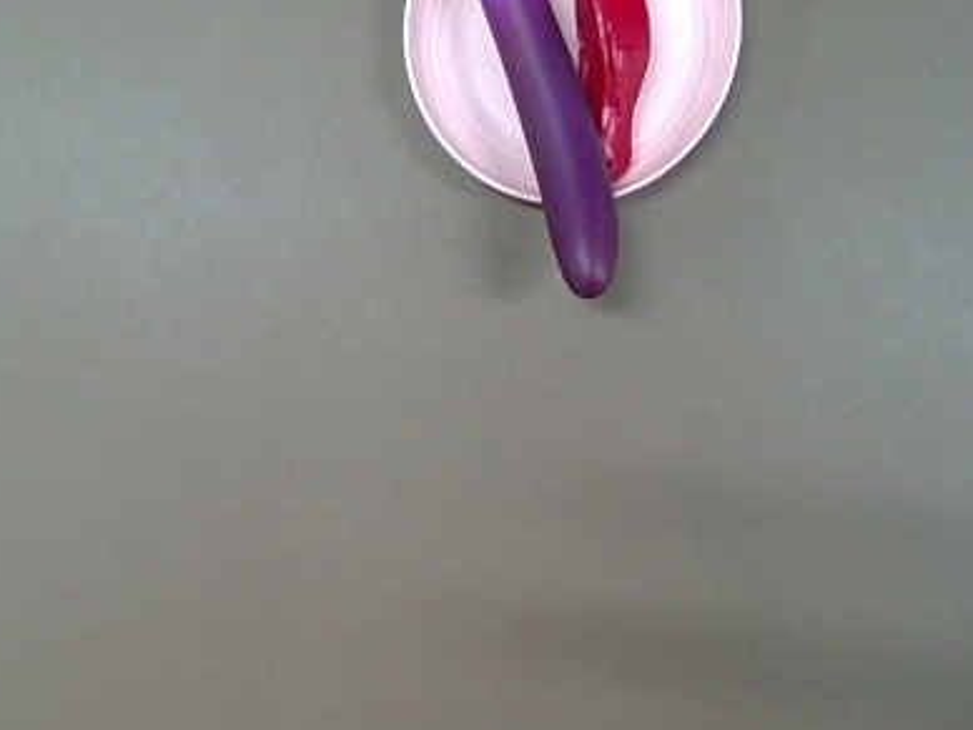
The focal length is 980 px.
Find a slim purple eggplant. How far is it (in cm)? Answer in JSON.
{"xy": [547, 96], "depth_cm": 55.0}
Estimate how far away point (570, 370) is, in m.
0.630
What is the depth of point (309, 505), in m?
0.653
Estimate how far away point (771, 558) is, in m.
0.646
